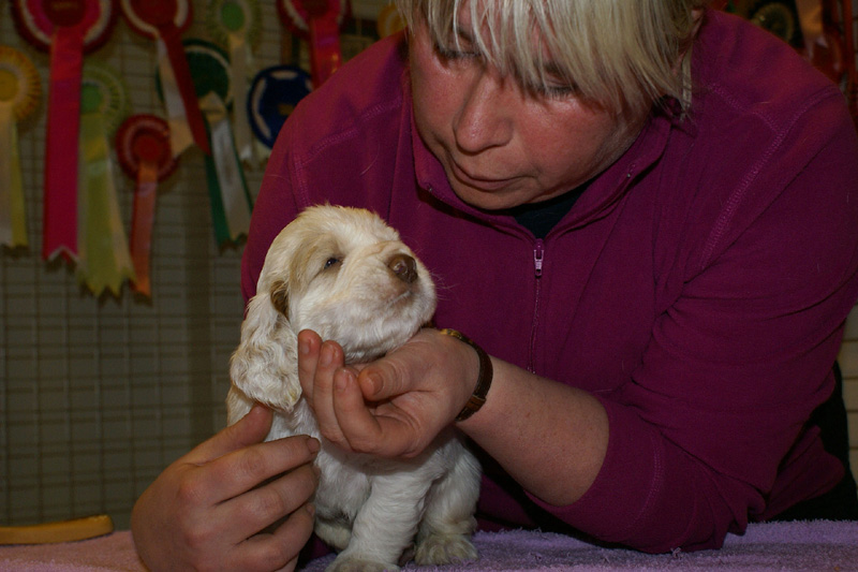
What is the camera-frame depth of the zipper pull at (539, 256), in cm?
73.0
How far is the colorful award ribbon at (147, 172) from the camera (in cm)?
166.0
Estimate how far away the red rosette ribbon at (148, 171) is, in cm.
166.0
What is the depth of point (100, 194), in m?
1.64
